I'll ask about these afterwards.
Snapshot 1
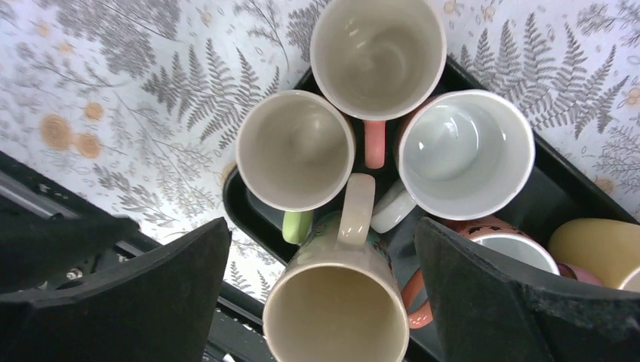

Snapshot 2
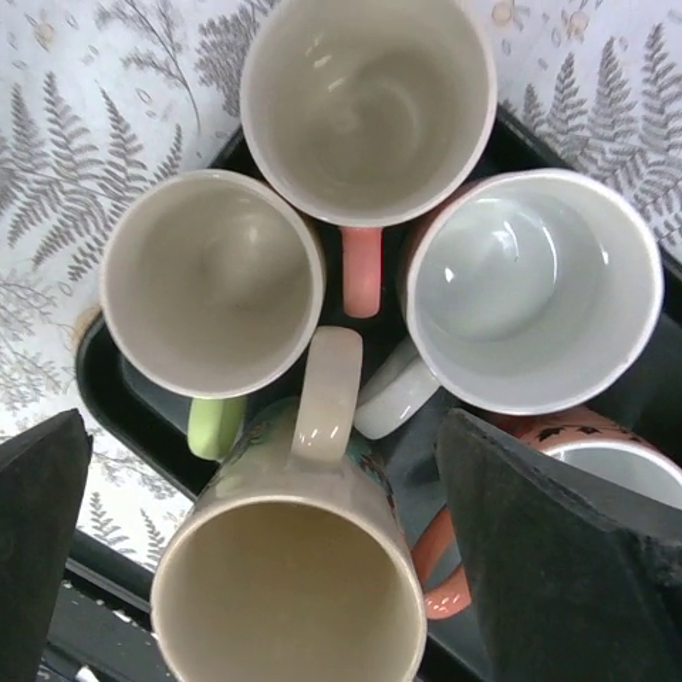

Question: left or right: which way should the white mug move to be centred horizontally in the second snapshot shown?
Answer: Left

